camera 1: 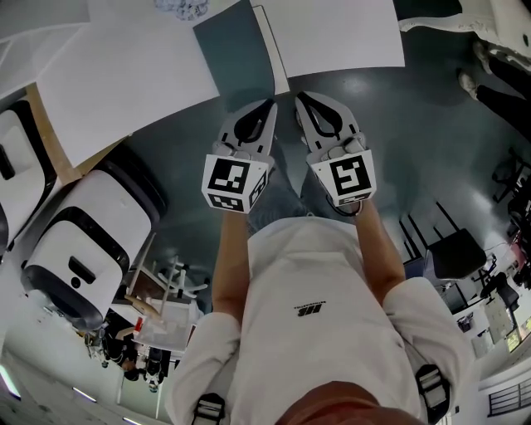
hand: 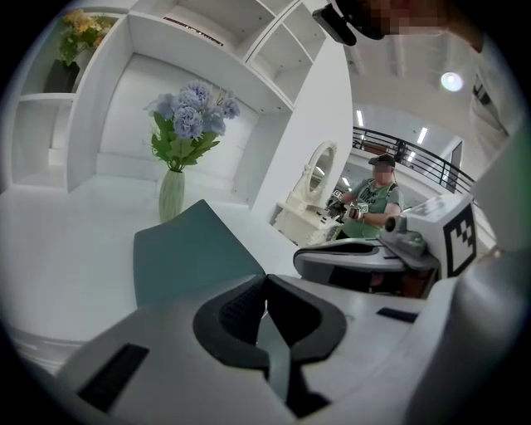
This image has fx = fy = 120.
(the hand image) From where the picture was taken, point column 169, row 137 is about 6.3 in away.
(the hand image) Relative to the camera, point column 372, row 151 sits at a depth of 117.1 in.
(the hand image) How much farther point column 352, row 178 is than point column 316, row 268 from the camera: 134.4 in.
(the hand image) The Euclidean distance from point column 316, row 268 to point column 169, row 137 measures 10.9 in.
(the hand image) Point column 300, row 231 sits 40.1 in from the camera.
